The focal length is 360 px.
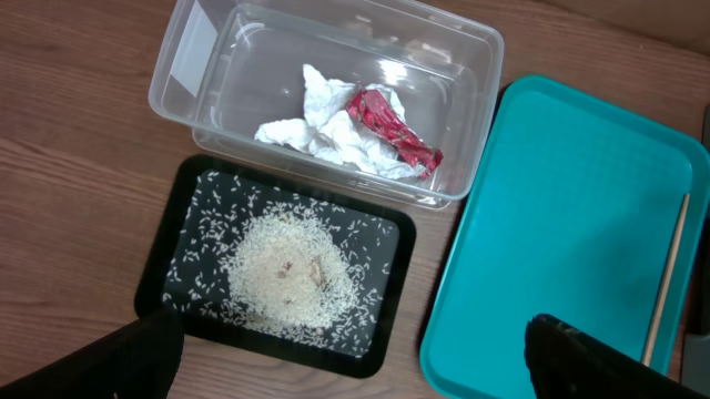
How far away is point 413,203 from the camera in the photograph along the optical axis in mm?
447

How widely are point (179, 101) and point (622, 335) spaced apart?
0.596 meters

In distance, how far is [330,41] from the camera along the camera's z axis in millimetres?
452

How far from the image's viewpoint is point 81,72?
0.426m

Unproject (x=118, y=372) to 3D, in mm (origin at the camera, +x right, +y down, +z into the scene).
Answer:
(-47, 34, 70)

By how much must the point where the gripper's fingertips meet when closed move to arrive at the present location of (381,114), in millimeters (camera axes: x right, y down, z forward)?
(28, -128, 303)

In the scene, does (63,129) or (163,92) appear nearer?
(163,92)

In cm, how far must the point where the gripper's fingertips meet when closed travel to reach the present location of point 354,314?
34.4

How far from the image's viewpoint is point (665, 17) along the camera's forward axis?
1.531ft

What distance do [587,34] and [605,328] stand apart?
39.4 centimetres

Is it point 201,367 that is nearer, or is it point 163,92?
point 163,92

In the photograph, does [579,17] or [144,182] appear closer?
[144,182]

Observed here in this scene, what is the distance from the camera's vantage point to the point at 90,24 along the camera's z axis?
0.432m

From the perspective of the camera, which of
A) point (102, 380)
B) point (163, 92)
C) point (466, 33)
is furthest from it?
point (466, 33)

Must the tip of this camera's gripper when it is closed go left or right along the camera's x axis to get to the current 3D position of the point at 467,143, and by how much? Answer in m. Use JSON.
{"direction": "right", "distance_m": 0.119}

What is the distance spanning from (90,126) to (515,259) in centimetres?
53.8

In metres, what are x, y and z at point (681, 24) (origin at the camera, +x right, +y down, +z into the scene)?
(0.429, -0.232, 0.472)

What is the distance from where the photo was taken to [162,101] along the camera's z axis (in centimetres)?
33.3

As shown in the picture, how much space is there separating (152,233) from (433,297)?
34.0 centimetres

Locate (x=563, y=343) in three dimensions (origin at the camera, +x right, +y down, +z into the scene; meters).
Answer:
(0.046, 0.032, 0.080)

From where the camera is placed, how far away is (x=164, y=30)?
0.439 metres

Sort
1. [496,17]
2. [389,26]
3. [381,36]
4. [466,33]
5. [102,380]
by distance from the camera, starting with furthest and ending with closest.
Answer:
1. [496,17]
2. [381,36]
3. [389,26]
4. [466,33]
5. [102,380]

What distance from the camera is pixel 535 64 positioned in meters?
0.482

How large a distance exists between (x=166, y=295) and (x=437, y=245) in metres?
0.322

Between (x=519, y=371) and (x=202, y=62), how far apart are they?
20.53 inches

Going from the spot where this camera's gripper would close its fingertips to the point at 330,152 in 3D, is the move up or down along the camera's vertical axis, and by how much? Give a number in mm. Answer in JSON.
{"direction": "up", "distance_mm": 84}

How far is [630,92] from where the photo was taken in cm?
49.1
